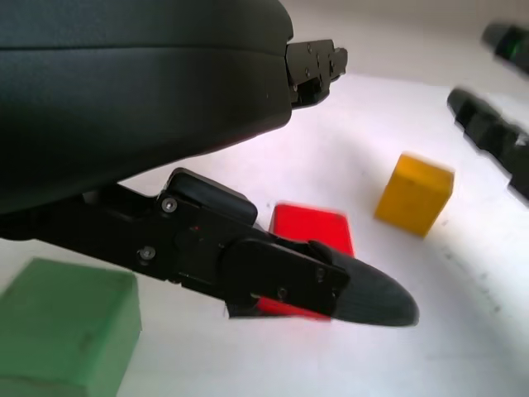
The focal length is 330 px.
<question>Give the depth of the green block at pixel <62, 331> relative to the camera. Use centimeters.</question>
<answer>~10.9 cm.</answer>
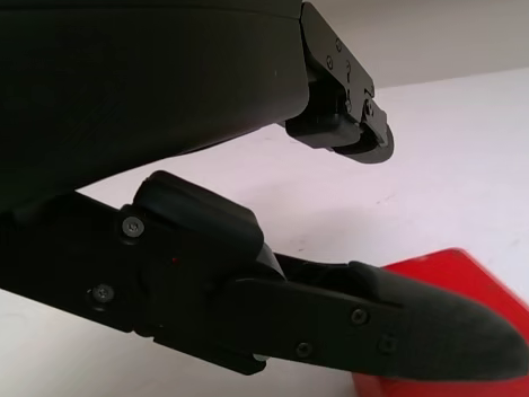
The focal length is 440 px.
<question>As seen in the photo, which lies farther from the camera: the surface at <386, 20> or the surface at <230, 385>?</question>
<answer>The surface at <386, 20>.</answer>
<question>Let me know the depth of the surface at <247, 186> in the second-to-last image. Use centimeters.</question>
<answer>~27.5 cm.</answer>
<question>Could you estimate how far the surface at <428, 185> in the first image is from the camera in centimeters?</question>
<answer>~25.1 cm.</answer>
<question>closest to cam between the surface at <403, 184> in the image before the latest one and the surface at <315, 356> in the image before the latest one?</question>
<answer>The surface at <315, 356> in the image before the latest one.</answer>
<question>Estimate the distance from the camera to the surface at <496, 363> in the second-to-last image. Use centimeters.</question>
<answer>~20.1 cm.</answer>
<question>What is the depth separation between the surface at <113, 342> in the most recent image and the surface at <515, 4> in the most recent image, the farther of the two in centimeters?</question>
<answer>~20.8 cm.</answer>
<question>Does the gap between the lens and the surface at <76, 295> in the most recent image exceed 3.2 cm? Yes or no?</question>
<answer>Yes.</answer>
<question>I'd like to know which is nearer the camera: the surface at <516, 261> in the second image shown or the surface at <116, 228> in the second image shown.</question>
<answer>The surface at <116, 228> in the second image shown.</answer>
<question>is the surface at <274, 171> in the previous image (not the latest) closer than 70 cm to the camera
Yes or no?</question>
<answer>Yes.</answer>
